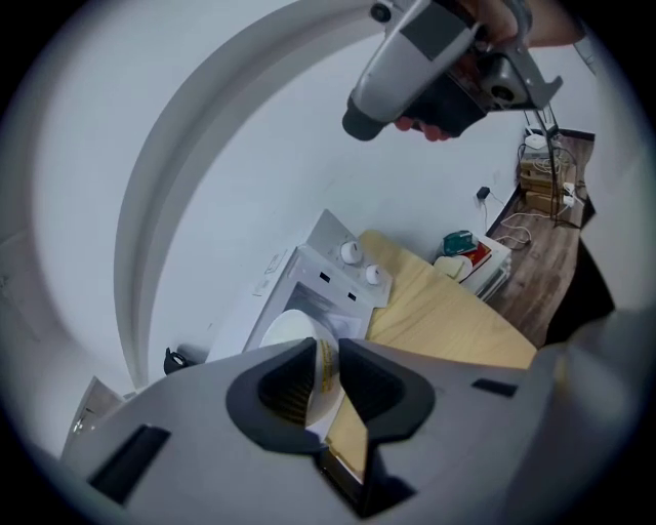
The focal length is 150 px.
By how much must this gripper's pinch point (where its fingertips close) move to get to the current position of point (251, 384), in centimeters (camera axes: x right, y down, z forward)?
(-3.7, -0.7, -6.3)

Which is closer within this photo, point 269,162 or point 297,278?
point 297,278

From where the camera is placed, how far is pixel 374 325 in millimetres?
343

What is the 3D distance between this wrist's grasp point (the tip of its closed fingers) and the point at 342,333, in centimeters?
25.6

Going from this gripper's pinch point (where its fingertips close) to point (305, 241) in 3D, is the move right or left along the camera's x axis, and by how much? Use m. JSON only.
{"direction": "left", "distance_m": 0.041}

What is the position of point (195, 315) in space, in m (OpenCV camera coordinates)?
(-0.700, 0.279, 0.648)

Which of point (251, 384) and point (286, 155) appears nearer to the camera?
point (251, 384)

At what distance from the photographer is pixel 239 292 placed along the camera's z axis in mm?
635

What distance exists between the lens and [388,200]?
1.869 feet

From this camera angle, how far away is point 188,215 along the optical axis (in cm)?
45.4

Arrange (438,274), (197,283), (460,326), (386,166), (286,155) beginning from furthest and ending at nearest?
(197,283) > (386,166) > (286,155) > (438,274) > (460,326)

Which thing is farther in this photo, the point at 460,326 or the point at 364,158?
the point at 364,158

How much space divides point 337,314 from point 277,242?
36.2 cm

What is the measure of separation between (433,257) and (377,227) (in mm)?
410

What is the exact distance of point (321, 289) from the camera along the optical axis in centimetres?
27.0

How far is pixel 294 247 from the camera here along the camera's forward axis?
9.61 inches

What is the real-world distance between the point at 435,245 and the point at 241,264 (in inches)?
36.54

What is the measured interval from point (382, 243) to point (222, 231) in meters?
0.579

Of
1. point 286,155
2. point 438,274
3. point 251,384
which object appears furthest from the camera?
point 286,155

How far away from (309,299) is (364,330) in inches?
5.62

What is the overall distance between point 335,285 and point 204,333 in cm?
91.9

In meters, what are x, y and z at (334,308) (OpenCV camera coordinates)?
(0.015, 0.096, 0.319)

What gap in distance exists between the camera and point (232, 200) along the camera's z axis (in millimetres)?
472

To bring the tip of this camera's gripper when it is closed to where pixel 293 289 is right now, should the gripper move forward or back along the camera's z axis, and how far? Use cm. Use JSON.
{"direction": "forward", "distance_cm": 12.6}

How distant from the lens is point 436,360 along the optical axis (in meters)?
0.061

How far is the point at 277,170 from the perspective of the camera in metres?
0.460

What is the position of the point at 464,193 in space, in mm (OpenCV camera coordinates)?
(701, -356, 598)
